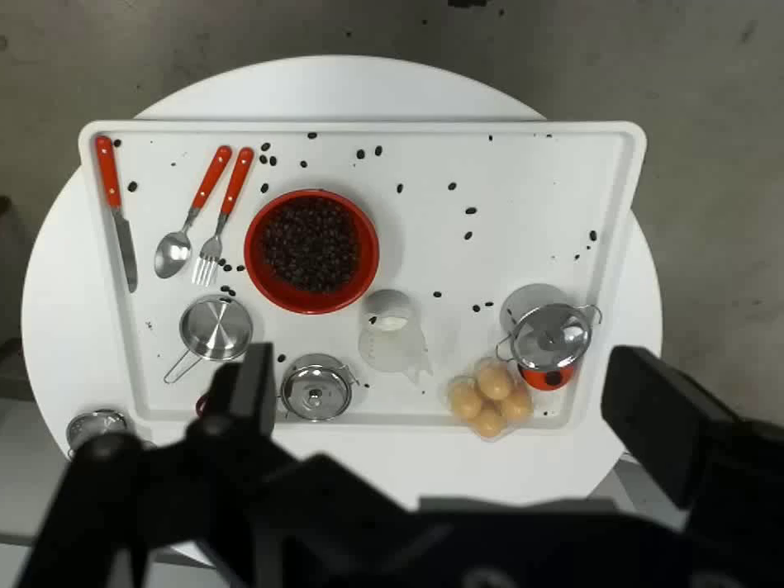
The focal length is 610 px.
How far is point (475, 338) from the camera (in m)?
0.838
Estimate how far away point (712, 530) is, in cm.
8.5
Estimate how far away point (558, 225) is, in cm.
75.8
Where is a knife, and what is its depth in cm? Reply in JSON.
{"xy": [126, 247], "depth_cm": 80.1}
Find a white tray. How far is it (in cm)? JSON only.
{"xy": [363, 131], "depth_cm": 70.6}
